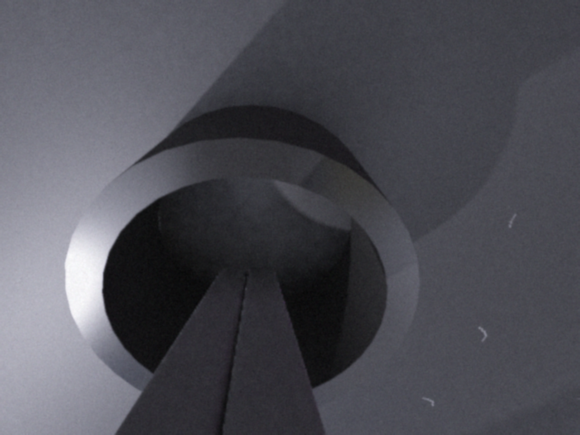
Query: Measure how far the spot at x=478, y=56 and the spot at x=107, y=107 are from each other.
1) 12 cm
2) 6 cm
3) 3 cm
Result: 1)
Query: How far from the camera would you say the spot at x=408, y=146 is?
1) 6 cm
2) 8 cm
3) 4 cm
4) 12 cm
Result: 4)
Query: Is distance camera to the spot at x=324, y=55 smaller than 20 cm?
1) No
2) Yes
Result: 2)
